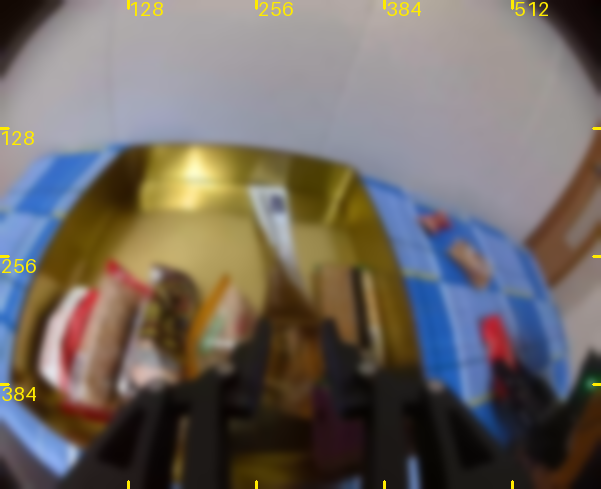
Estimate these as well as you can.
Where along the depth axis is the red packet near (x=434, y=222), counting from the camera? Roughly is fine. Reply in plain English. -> The depth is 29 centimeters.
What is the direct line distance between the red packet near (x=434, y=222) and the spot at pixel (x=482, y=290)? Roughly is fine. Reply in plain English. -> Around 13 centimeters.
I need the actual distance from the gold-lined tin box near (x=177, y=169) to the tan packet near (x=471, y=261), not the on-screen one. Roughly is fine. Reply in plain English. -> Close to 40 centimeters.
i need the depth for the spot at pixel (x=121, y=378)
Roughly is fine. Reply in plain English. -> Close to 10 centimeters.
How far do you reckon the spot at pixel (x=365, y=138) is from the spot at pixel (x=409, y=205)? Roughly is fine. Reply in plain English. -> Close to 13 centimeters.
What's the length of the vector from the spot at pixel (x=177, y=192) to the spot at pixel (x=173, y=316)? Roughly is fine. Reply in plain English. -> My estimate is 17 centimeters.
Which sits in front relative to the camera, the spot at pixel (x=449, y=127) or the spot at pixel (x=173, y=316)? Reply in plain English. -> The spot at pixel (x=173, y=316) is closer to the camera.
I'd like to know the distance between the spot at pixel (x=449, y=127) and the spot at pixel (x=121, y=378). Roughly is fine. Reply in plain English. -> About 52 centimeters, straight-line.
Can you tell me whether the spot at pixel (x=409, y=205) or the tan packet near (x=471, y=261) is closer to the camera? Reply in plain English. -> Pretty sure it's the tan packet near (x=471, y=261).
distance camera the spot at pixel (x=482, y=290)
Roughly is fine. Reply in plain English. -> Roughly 26 centimeters.
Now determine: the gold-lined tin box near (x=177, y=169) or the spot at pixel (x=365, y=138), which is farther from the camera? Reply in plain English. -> The spot at pixel (x=365, y=138) is farther.
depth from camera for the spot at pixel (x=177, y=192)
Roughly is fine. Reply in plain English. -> Estimated at 23 centimeters.
